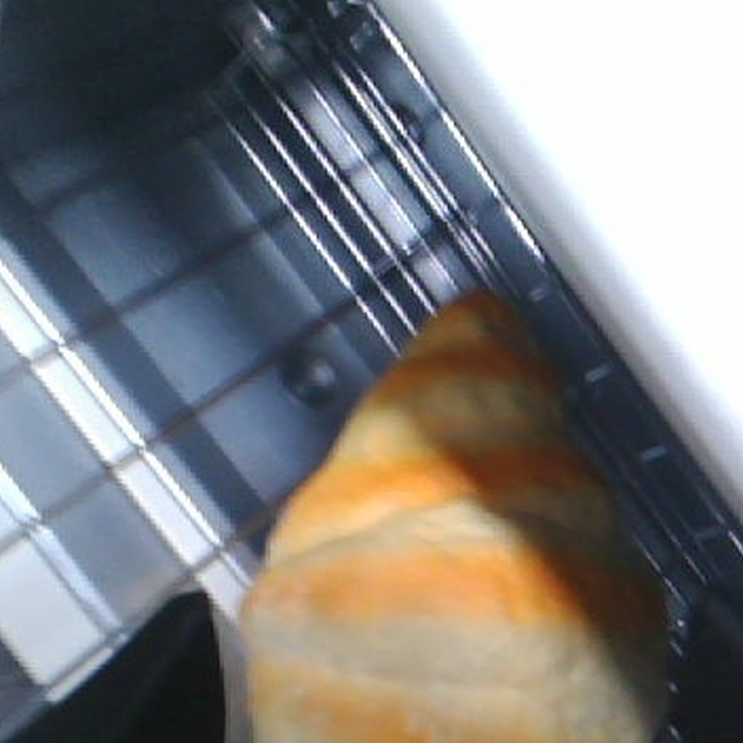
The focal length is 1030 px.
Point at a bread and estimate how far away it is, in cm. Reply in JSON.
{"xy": [463, 661], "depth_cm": 16.6}
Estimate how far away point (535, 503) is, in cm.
17.4
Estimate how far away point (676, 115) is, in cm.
9.9
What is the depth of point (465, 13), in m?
0.093
